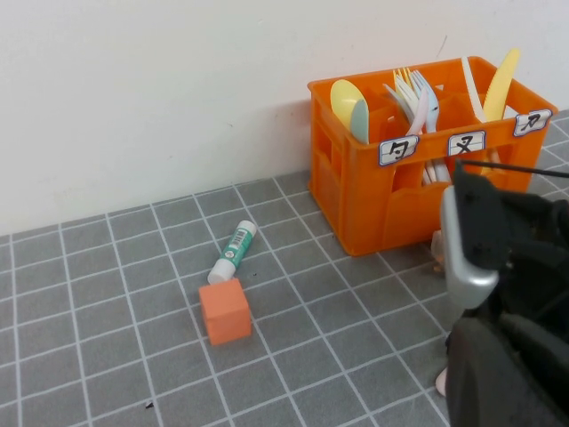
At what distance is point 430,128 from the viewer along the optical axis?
0.532 meters

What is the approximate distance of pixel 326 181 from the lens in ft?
1.880

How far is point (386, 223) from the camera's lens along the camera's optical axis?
1.735ft

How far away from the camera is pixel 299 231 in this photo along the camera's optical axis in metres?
0.586

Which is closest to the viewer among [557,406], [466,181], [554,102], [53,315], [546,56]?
[557,406]

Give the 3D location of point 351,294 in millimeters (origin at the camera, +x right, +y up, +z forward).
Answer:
(67, -70, 512)

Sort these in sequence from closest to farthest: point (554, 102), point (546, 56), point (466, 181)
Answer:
point (466, 181) < point (546, 56) < point (554, 102)

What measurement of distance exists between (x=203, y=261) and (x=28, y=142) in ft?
0.695

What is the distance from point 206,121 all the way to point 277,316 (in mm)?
240

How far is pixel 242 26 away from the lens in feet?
1.810

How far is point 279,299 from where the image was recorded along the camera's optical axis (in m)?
0.508

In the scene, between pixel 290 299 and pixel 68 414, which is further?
pixel 290 299

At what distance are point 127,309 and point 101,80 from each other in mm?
226

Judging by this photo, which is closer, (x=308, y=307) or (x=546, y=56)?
(x=308, y=307)

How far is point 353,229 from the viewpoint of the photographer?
20.81 inches

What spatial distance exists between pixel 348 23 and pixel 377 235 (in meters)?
0.237

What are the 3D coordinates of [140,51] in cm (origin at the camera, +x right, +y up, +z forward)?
(-13.8, 16.7, 53.1)

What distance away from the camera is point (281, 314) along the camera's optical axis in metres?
0.494

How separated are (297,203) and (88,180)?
23.4 cm

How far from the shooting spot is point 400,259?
548mm

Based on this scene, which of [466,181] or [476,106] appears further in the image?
[476,106]

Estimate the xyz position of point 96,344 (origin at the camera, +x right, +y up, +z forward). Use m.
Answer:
(-0.161, -0.108, 0.471)

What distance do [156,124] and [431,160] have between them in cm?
29.0
